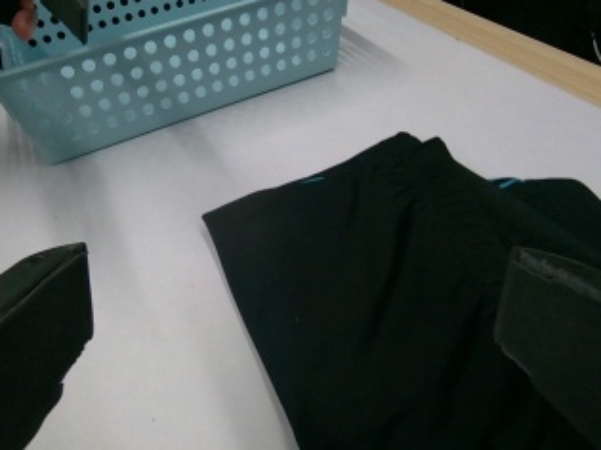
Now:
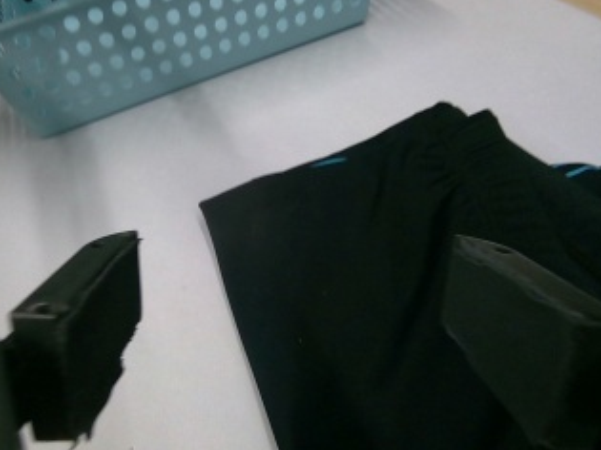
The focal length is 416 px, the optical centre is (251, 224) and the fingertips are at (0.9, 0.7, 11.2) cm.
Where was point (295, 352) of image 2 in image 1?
[292, 331]
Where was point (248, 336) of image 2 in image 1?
[252, 321]
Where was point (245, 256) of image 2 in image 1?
[244, 256]
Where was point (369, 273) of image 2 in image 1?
[349, 267]
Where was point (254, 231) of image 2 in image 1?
[251, 236]
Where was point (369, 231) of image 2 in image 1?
[347, 234]
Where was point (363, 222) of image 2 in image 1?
[342, 226]
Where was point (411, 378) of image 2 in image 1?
[386, 347]
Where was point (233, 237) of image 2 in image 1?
[233, 242]
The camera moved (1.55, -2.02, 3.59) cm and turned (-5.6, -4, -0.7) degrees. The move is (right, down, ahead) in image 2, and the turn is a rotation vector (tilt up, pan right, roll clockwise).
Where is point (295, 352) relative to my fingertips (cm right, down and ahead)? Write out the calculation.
Match in image 1: (292, 331)
Lens distortion: small
With the camera's turn undone = (292, 331) rotated by (5.6, 4, 0.7) degrees = (319, 290)
Disparity in y = 290 - 352 = -62 px
Pixels from centre = 290 - 224 = 66 px
Depth = (focal length * move down - pixels from centre * move ahead) / disparity = (416 * (-2.02) - 66 * 3.59) / (-62) = (-840.32 - 236.94) / (-62) = -1077.26 / (-62) = 17.4 cm
Right of the camera = (x - centre x) * depth / focal length = (295 - 251) * 17.4 / 416 = 1.8 cm
Down from the camera = (y - centre y) * depth / focal length = (352 - 224) * 17.4 / 416 = 5.4 cm
Offset = (right, down, depth) - fingertips = (1.8, 5.4, 17.4) - (0.9, 0.7, 11.2) = (0.9, 4.7, 6.2) cm
Is that point where the fingertips would close? no
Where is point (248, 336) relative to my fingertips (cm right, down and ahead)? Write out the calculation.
Match in image 1: (252, 321)
Lens distortion: small
With the camera's turn undone = (252, 321) rotated by (5.6, 4, 0.7) degrees = (280, 279)
Disparity in y = 279 - 336 = -57 px
Pixels from centre = 279 - 224 = 55 px
Depth = (focal length * move down - pixels from centre * move ahead) / disparity = (416 * (-2.02) - 55 * 3.59) / (-57) = (-840.32 - 197.45) / (-57) = -1037.77 / (-57) = 18.2 cm
Right of the camera = (x - centre x) * depth / focal length = (248 - 251) * 18.2 / 416 = -0.1 cm
Down from the camera = (y - centre y) * depth / focal length = (336 - 224) * 18.2 / 416 = 4.9 cm
Offset = (right, down, depth) - fingertips = (-0.1, 4.9, 18.2) - (0.9, 0.7, 11.2) = (-1.0, 4.2, 7.0) cm
Is that point where the fingertips would close? no
